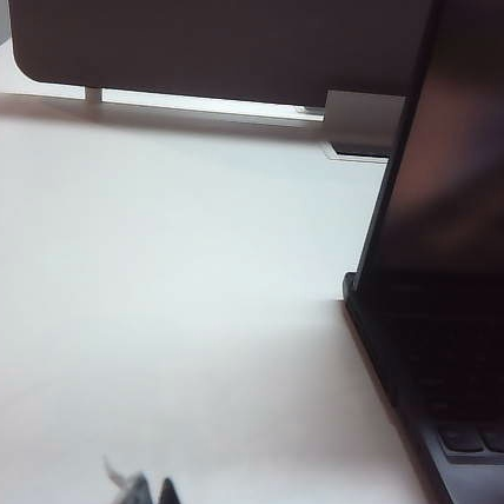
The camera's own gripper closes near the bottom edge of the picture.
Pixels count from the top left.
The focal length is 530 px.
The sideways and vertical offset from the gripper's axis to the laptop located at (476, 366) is 168 millimetres right and 116 millimetres down.
